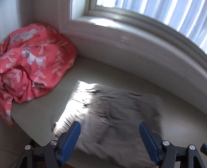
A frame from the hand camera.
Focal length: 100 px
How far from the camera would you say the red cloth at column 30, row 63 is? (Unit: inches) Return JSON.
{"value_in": 11.3}

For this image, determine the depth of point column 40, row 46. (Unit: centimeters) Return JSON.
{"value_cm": 33.6}

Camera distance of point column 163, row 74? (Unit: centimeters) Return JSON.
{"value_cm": 38.0}

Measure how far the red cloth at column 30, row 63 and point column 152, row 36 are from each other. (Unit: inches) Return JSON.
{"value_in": 18.7}

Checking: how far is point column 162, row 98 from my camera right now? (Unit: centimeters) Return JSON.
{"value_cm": 39.7}

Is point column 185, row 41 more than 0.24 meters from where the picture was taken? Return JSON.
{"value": true}

